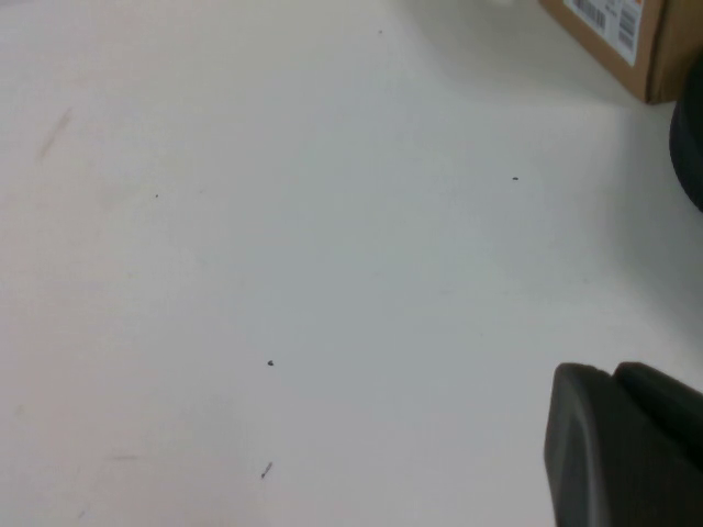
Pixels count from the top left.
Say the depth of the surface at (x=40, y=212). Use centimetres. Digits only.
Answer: 39.2
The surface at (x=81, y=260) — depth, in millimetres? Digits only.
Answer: 366
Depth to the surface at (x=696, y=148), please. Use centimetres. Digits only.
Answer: 31.0
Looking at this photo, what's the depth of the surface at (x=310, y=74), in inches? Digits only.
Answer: 17.0
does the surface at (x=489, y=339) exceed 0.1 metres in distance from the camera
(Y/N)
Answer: Y
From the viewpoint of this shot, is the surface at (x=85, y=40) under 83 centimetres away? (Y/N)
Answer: Y
